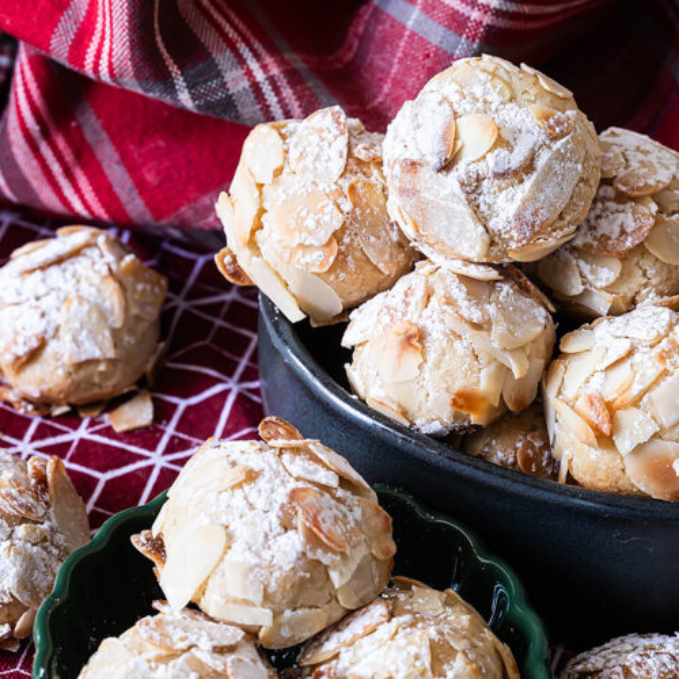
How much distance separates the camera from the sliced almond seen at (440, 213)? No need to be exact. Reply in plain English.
The sliced almond seen at (440, 213) appears at a camera distance of 26 centimeters.
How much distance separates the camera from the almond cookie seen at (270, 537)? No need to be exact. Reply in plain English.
The almond cookie seen at (270, 537) appears at a camera distance of 25 centimeters.
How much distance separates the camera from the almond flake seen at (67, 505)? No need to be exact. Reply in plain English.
The almond flake seen at (67, 505) appears at a camera distance of 31 centimeters.
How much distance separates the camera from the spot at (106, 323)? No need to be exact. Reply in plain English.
The spot at (106, 323) appears at a camera distance of 34 centimeters.
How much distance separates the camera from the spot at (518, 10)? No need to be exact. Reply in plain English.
The spot at (518, 10) appears at a camera distance of 35 centimeters.
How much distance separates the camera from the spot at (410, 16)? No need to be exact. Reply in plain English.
The spot at (410, 16) appears at a camera distance of 37 centimeters.
